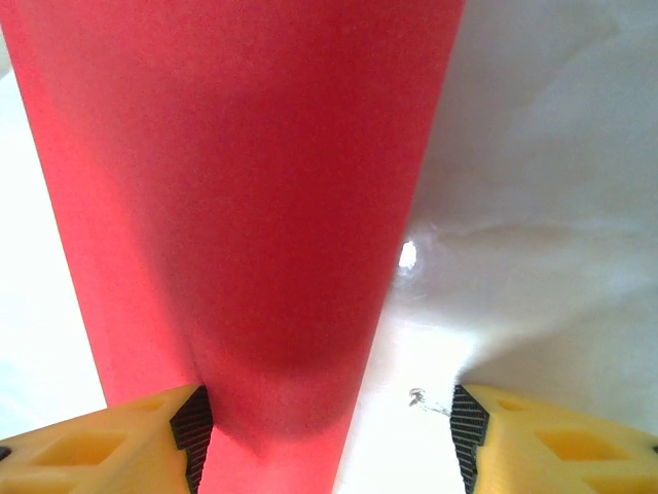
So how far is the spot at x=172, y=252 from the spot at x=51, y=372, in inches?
4.1 in

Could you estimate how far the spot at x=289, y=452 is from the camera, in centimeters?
11.2 cm

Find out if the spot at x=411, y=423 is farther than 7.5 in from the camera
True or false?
False

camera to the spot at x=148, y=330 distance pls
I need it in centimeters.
11.1 cm

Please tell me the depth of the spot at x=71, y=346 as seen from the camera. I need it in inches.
5.5 in

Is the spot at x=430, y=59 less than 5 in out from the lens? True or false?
True

